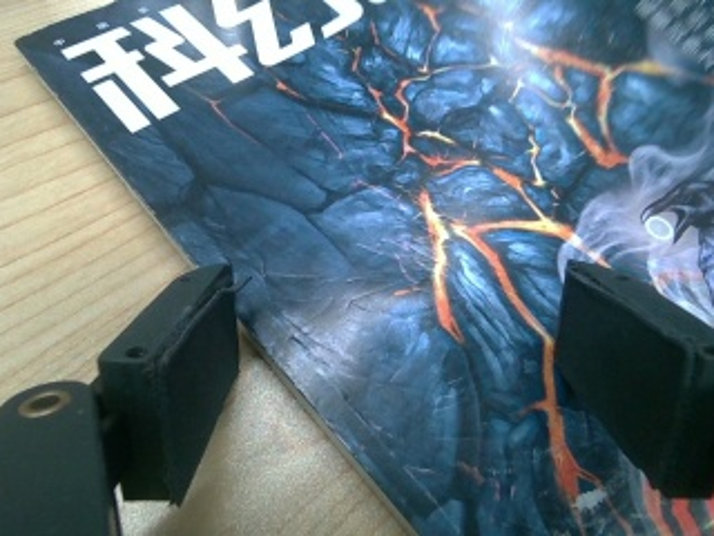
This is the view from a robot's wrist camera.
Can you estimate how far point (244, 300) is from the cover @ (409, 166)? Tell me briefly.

Around 5.7cm.

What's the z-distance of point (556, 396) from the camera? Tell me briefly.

Roughly 9.1cm from the viewpoint.

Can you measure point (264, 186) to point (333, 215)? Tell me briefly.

Best guess: 1.9cm.

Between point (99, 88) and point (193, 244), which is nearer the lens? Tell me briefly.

Point (193, 244) is nearer the lens.

